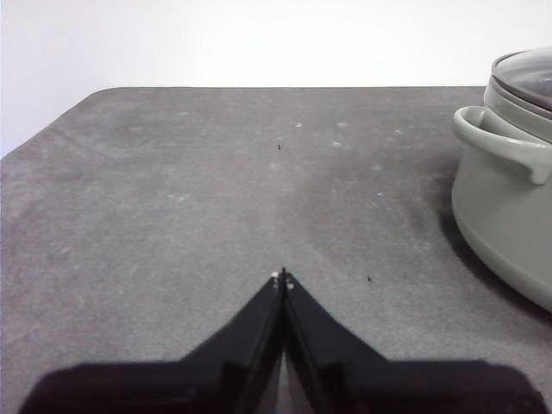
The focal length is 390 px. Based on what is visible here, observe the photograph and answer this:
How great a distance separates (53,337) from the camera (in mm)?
261

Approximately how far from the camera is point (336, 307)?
281 mm

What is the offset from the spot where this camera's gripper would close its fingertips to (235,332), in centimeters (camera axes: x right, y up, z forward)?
(-1.1, -0.2, -4.2)

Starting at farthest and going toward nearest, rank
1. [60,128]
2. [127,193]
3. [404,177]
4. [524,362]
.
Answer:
1. [60,128]
2. [404,177]
3. [127,193]
4. [524,362]

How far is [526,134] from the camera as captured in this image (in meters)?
0.239

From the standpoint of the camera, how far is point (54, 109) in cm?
77.4

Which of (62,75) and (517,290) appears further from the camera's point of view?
(62,75)

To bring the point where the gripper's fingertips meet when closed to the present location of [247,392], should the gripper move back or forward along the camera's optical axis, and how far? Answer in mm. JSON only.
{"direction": "back", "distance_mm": 59}

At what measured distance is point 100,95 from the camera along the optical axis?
736 millimetres

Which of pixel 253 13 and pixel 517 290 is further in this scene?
pixel 253 13

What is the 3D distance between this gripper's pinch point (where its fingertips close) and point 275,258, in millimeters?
196

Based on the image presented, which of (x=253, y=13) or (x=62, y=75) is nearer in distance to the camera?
(x=253, y=13)

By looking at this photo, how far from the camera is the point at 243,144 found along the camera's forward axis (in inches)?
20.88

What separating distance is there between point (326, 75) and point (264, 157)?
0.343 metres

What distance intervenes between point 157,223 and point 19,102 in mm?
594

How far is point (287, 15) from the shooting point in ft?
2.298

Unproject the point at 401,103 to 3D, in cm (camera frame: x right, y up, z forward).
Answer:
(20.3, 17.8, 67.1)

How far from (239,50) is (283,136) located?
0.902ft

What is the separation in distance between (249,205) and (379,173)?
0.534 ft

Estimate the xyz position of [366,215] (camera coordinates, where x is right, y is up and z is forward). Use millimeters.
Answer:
(83, -8, 383)

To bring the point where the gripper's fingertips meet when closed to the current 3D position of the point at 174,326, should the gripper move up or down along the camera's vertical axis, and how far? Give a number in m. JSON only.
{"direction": "down", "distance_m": 0.054}

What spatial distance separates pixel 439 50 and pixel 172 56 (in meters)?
0.499

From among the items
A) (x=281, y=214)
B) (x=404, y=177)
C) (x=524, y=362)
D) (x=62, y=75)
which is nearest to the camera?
(x=524, y=362)

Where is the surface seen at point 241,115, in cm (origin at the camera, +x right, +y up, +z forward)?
(-6.5, 14.9, 63.3)

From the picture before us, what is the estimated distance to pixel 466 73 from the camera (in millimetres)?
758

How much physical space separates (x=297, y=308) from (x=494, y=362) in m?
0.199

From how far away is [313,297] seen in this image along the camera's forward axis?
0.290 m
